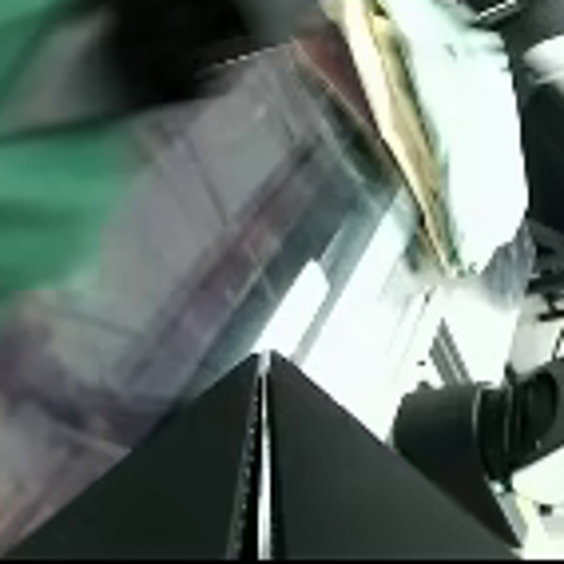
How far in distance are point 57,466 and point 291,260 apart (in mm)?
294

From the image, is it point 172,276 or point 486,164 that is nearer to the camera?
point 172,276

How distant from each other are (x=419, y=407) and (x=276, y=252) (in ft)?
0.610

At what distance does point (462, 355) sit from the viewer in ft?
3.202

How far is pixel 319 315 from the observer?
0.759m

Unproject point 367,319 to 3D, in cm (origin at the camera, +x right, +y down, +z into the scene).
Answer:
(7.3, 3.2, 82.4)

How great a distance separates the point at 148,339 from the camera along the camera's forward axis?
576 mm

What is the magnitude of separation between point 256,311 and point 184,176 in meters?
0.113

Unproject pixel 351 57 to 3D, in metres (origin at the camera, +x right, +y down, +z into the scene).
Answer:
(0.064, -0.208, 0.879)

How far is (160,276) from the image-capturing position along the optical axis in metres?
0.596

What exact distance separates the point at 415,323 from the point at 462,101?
0.220 metres

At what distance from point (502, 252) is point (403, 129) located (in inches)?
12.48

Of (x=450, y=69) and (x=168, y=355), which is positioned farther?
(x=450, y=69)

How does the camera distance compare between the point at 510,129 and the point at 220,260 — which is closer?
the point at 220,260

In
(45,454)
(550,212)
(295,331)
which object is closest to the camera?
(45,454)

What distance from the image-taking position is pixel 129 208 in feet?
1.901

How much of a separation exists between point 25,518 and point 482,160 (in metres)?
0.631

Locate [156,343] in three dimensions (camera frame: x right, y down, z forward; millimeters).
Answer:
(-76, 38, 582)

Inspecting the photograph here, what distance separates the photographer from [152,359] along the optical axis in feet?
1.890

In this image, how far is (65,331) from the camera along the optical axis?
20.37 inches

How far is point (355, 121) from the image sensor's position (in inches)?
34.46

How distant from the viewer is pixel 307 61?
0.813 metres

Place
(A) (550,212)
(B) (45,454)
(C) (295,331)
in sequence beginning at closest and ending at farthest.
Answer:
(B) (45,454) → (C) (295,331) → (A) (550,212)
